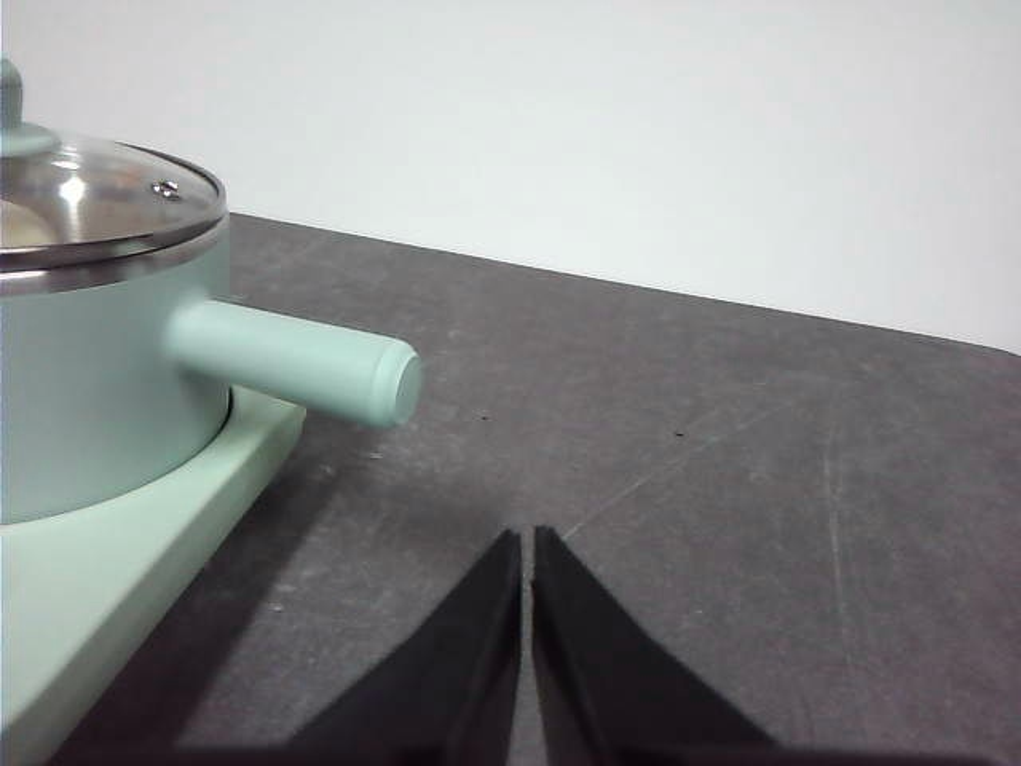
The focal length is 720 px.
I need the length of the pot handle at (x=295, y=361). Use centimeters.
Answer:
about 8.7 cm
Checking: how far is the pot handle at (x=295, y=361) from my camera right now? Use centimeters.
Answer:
about 23.7 cm
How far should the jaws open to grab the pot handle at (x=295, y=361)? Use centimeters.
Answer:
about 2.8 cm
